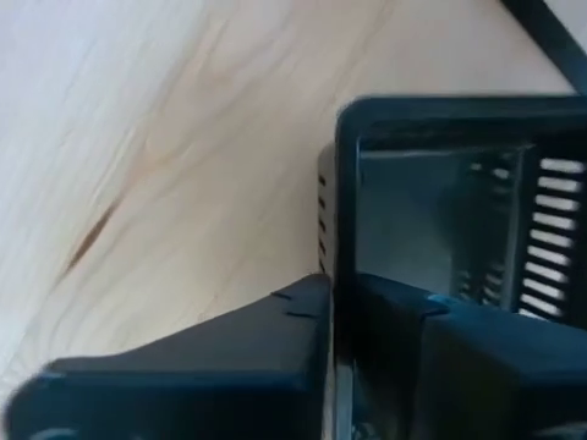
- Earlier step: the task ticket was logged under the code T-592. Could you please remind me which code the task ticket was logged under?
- T-592
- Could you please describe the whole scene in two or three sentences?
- A dark basket with slotted sides sits on a pale surface with a wood grain. Two dark gripper fingers reach in from the bottom of the view, one on each side of the basket's wall. Part of a dark, straight strip is also visible in the upper right corner.
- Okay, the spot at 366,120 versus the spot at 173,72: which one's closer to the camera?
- The spot at 366,120.
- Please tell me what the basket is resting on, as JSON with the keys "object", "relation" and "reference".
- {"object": "basket", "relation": "on", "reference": "light wooden surface"}
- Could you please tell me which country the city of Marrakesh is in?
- Morocco
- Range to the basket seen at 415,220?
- 15 centimeters.
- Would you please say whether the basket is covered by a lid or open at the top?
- The basket is open at the top.
